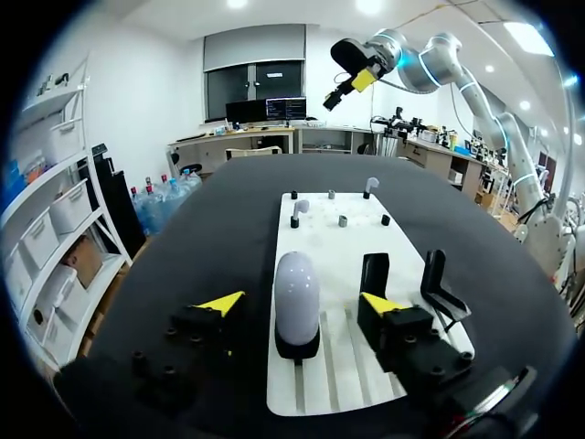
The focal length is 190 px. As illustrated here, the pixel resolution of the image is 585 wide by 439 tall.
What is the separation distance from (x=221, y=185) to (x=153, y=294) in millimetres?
295

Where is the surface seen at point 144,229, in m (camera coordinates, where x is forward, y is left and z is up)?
(1.371, 1.473, -0.053)

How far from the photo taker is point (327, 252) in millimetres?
196

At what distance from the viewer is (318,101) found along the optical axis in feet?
7.839

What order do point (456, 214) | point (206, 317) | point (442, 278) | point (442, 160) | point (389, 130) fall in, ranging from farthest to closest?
point (389, 130) → point (442, 160) → point (456, 214) → point (442, 278) → point (206, 317)

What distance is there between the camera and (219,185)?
0.392m

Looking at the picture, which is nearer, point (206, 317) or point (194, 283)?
point (206, 317)

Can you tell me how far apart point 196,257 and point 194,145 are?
304.1 centimetres

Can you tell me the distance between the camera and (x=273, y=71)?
7.192 feet

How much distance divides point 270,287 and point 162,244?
0.563 feet

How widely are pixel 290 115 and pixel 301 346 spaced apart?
2.703 metres

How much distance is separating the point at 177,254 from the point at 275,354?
0.170 m

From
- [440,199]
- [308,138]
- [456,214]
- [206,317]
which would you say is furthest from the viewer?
[308,138]

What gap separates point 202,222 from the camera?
262mm

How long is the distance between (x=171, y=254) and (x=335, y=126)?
2557 millimetres

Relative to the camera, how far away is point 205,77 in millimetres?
2086

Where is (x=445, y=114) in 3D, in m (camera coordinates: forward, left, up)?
(2.288, -2.568, 1.936)

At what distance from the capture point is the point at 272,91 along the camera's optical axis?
92.95 inches

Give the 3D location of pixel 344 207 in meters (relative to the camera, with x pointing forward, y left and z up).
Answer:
(0.284, -0.064, 0.024)

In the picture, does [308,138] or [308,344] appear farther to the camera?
[308,138]

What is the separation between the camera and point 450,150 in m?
1.564

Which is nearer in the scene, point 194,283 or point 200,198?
point 194,283

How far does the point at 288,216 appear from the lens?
10.19 inches
